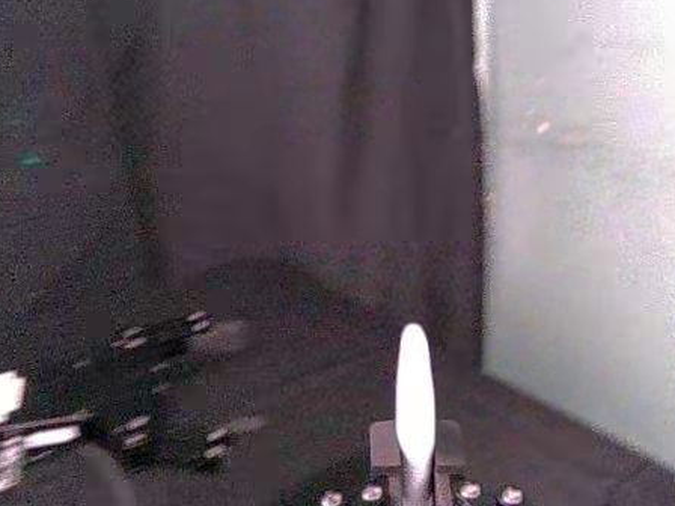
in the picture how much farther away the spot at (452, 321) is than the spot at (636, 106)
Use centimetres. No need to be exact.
approximately 27 centimetres
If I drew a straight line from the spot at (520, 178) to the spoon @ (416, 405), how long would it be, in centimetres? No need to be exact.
approximately 74 centimetres
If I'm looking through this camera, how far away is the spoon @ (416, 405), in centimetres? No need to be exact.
approximately 15 centimetres
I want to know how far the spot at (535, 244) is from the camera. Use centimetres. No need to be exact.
approximately 84 centimetres
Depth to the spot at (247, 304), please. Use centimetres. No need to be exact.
approximately 74 centimetres
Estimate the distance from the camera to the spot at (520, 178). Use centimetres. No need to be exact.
approximately 83 centimetres
